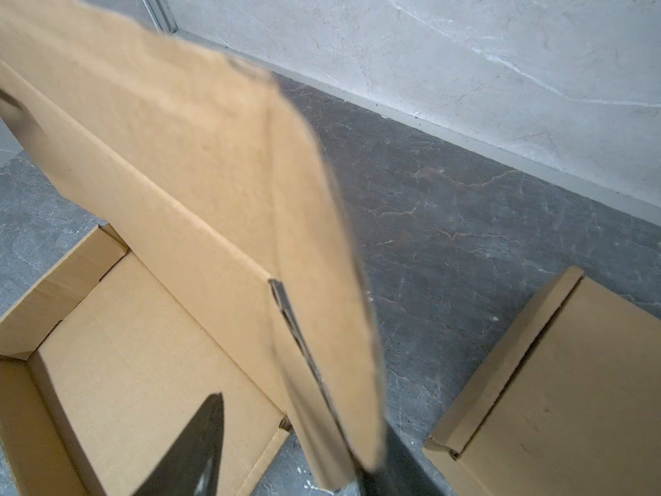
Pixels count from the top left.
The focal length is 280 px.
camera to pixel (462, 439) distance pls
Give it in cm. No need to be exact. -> 19 centimeters.
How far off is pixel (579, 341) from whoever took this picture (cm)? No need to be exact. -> 21 centimeters.
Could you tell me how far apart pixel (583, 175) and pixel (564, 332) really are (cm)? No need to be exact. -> 21 centimeters.
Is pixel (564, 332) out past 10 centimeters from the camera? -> Yes.
